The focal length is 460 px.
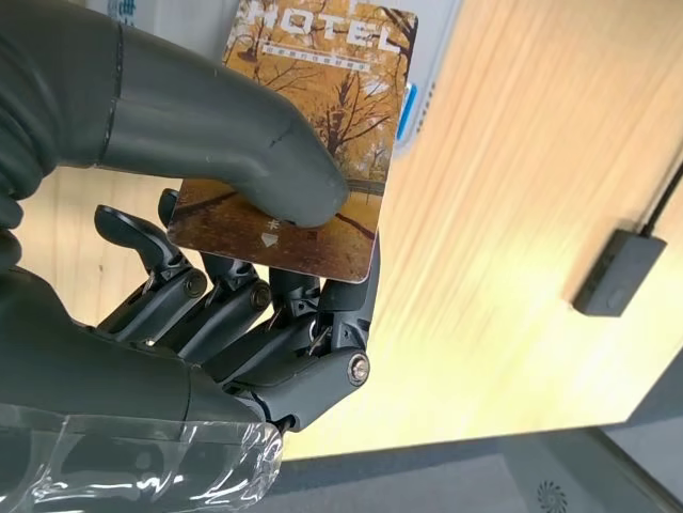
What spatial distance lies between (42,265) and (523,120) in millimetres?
252

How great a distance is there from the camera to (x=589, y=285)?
13.76 inches

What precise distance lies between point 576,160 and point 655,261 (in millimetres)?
131

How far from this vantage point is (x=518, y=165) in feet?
0.890

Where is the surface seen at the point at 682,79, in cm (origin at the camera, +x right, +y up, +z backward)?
(21.2, 11.0, -29.1)

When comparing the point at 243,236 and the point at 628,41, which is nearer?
the point at 243,236

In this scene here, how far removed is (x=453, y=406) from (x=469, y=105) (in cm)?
23.2

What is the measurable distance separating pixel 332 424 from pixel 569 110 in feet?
0.807

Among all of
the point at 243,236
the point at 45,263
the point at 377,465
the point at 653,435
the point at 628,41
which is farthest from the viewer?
the point at 653,435

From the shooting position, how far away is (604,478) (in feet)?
3.951

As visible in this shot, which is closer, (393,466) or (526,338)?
(526,338)

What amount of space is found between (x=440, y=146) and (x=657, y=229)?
0.224 meters

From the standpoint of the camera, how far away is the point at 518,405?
0.401 meters

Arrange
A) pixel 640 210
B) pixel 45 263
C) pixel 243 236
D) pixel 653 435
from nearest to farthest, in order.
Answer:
pixel 243 236, pixel 45 263, pixel 640 210, pixel 653 435

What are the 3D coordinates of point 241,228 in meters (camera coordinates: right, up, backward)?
(-0.027, 0.008, -0.123)

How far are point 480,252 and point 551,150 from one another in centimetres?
7.3

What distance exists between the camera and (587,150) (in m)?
0.288

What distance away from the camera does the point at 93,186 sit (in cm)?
19.1

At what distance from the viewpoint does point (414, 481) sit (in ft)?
6.047

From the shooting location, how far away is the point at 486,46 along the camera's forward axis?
0.227 meters

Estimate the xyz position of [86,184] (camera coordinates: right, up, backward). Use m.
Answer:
(-0.106, 0.030, -0.190)

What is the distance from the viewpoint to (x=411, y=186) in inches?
9.78

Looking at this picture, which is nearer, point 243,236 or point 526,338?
point 243,236
